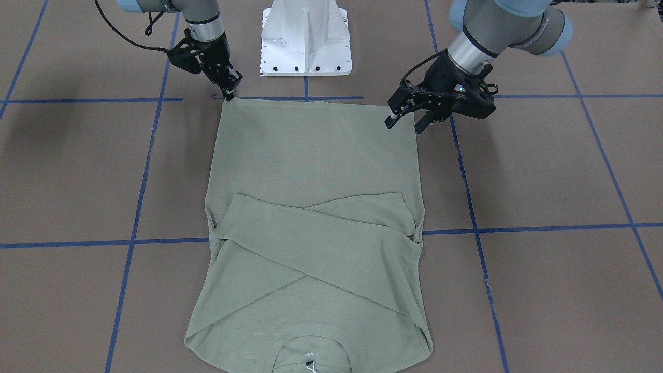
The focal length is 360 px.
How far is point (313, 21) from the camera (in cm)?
94.0
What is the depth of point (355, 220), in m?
0.847
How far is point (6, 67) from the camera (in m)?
0.997
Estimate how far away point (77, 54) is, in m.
1.026
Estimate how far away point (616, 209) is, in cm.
89.3
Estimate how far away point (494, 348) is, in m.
0.749
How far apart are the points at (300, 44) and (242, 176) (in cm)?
41.6
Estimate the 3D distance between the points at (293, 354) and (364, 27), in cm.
95.1
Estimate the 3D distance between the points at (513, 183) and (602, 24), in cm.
73.8
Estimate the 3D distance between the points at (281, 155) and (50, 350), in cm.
62.8
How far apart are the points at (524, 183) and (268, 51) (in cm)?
79.8
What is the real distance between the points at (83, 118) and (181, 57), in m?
0.373
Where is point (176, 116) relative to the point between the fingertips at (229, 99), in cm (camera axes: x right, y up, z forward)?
-14.2, -4.6, 0.0
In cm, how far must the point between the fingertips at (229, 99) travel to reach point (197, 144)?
14.9
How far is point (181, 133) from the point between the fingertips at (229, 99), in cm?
15.4
